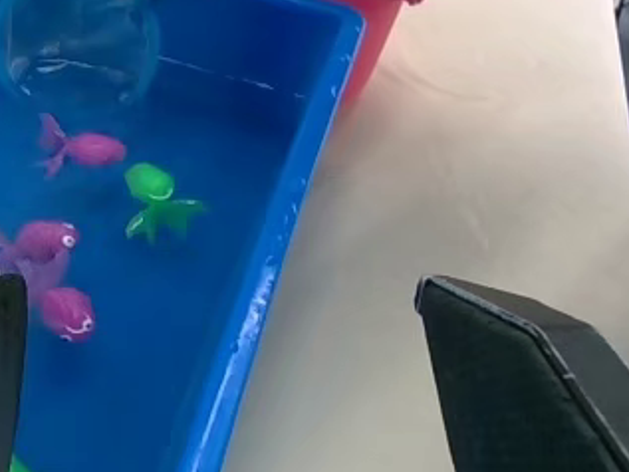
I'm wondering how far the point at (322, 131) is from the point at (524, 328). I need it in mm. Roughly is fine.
The point at (524, 328) and the point at (322, 131) sit about 210 millimeters from each other.
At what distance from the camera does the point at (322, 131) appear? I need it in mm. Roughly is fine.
The camera sees the point at (322, 131) at a depth of 282 millimeters.
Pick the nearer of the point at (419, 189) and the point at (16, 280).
Looking at the point at (419, 189) and the point at (16, 280), the camera sits closer to the point at (16, 280).
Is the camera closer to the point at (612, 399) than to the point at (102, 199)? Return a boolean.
true
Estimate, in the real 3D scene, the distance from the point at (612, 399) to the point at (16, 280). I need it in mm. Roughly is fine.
The straight-line distance between the point at (612, 399) and the point at (16, 280) is 63 millimeters.
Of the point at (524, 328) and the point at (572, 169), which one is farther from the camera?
Of the point at (572, 169) and the point at (524, 328), the one sitting further away is the point at (572, 169).
